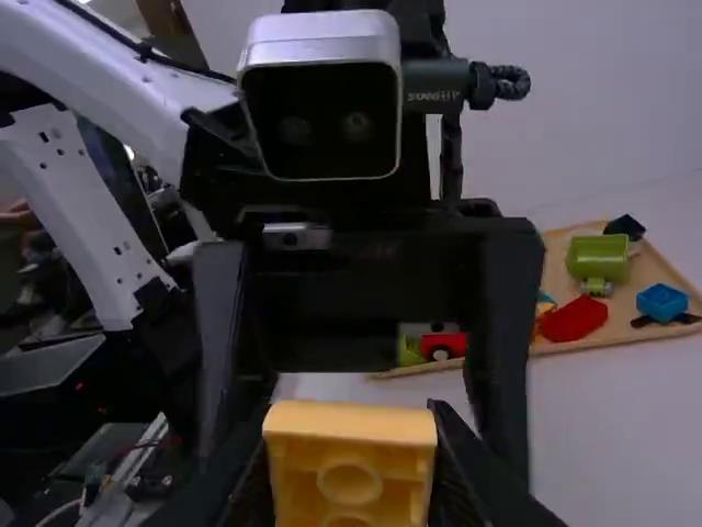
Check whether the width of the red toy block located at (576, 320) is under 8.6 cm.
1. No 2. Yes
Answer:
2. Yes
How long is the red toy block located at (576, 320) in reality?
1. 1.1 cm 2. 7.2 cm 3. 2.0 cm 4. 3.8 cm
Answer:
2. 7.2 cm
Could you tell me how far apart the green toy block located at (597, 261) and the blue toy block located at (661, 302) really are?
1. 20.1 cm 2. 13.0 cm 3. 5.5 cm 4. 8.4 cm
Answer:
4. 8.4 cm
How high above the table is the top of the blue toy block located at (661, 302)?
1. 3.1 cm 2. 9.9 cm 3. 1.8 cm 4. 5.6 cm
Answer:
1. 3.1 cm
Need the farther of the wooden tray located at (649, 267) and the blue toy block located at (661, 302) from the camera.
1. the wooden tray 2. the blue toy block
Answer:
1. the wooden tray
